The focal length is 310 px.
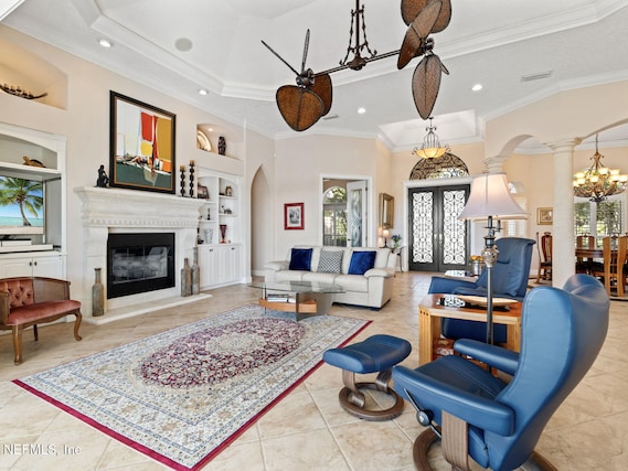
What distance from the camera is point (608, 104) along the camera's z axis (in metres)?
4.67

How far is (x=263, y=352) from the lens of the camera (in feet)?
9.81

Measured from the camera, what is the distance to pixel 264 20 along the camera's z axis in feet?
14.5

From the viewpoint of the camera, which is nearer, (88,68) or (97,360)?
(97,360)

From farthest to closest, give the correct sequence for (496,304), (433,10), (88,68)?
(88,68) → (496,304) → (433,10)

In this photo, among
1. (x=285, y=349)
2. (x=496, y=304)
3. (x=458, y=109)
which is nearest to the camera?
(x=496, y=304)

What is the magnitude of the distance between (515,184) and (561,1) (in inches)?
221

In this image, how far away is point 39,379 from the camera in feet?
7.94

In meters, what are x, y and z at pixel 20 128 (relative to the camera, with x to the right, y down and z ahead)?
(-3.34, -1.22, 3.56)

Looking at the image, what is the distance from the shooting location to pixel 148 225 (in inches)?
186

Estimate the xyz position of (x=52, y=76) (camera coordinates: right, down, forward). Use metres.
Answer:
(-3.32, -2.02, 3.98)

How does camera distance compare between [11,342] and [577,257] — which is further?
[577,257]

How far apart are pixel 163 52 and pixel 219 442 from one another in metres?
4.80

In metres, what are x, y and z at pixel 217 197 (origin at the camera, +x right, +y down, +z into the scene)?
(-1.91, -0.74, 6.24)

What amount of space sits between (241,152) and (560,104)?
572 cm

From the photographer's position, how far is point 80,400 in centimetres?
213

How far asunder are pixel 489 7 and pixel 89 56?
195 inches

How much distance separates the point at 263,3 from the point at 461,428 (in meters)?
4.84

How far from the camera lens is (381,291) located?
4529 mm

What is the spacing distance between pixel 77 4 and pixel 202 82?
1.86m

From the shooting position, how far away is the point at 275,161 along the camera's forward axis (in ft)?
25.3

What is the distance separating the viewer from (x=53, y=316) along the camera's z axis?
2972 mm

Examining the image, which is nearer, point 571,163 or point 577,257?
point 571,163
